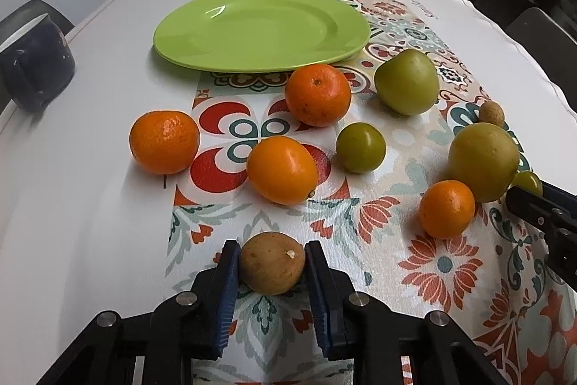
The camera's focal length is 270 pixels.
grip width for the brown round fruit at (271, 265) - 2.4 centimeters
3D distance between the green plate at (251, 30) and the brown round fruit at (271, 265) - 24.4 centimeters
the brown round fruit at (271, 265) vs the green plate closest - The brown round fruit
